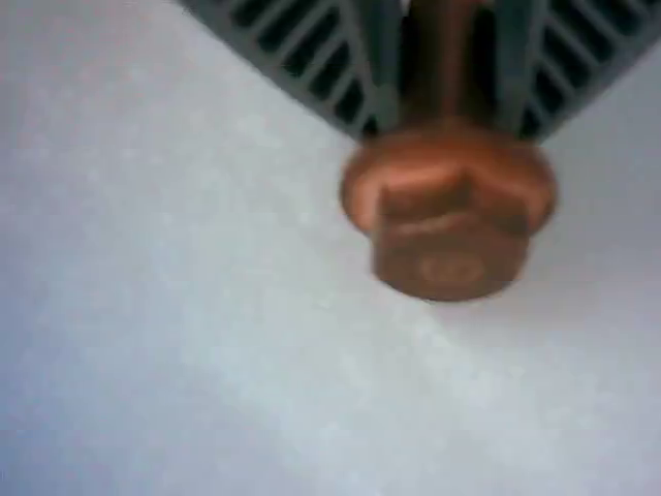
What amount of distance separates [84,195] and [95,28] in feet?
0.142

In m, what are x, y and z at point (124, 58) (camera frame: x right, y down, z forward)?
(-0.051, -0.047, 0.116)

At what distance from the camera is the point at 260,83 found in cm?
11.6

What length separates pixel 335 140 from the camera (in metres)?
0.119

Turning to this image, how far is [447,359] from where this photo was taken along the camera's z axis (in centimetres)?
13.9

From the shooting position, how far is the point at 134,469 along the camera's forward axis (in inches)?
6.46

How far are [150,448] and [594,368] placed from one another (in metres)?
0.145

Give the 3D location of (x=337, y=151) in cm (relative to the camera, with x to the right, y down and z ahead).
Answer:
(0.2, -2.5, 12.0)

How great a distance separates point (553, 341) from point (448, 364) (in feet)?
0.100

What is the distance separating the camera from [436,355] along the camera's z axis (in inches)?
5.48

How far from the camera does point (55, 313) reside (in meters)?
0.144

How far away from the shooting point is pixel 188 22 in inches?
4.40

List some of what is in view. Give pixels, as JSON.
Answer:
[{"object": "white foam sheet", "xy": [155, 309]}]

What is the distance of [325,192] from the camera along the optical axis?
0.406 ft
